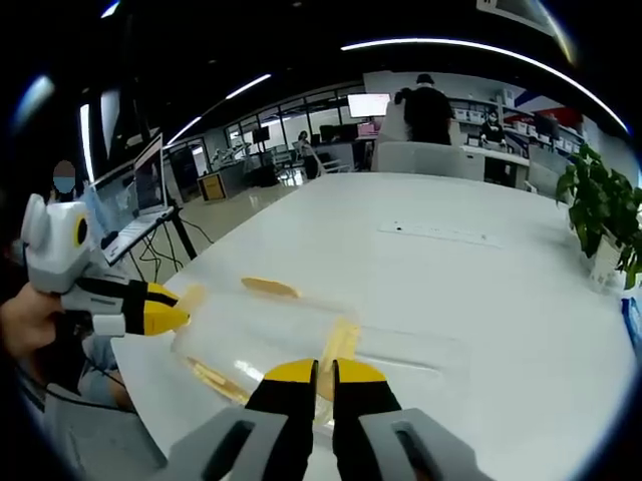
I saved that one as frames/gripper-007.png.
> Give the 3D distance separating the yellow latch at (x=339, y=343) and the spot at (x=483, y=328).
22.2 centimeters or so.
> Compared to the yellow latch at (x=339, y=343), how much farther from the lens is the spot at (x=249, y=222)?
54.2 centimeters, approximately.
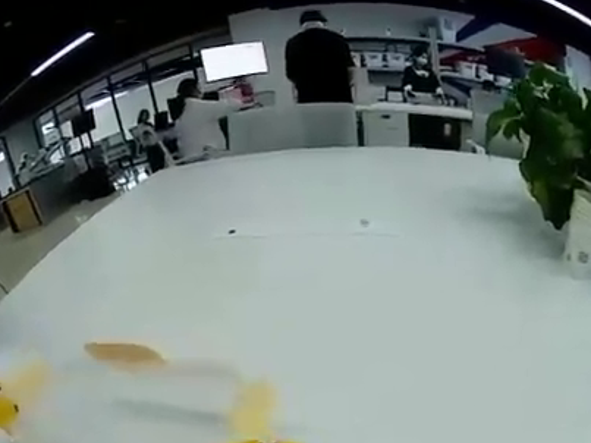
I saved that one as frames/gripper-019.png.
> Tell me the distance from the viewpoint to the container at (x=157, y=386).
I'd estimate 22.5 centimeters.
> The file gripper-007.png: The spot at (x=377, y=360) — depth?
The camera is 21.7 centimeters from the spot at (x=377, y=360).
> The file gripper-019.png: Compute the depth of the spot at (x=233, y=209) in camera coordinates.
59.2 centimeters.
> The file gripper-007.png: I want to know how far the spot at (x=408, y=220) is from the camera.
That's 49.3 centimeters.
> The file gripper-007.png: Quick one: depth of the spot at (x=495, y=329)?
19.9 centimeters from the camera.
